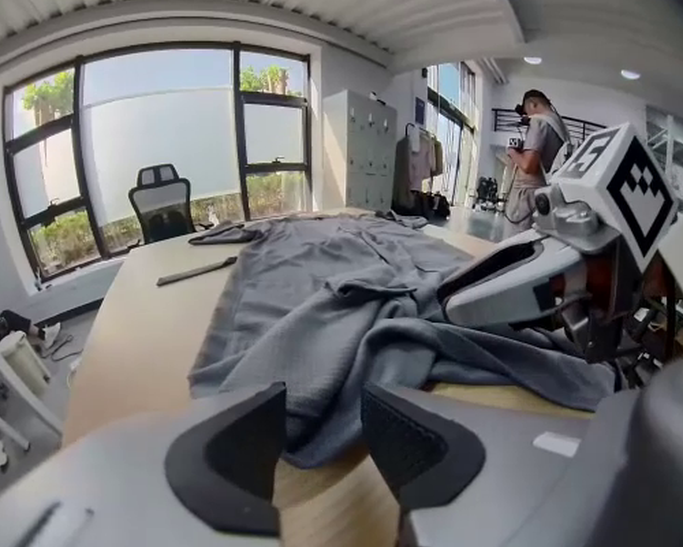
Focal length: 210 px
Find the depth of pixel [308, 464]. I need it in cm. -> About 10.0 centimeters.
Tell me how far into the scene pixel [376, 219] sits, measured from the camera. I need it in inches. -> About 29.0 inches.
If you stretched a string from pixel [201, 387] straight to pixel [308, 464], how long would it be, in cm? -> About 10.6 centimeters.
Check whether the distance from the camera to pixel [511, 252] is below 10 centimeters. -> No.
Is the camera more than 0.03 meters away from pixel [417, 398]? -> Yes.
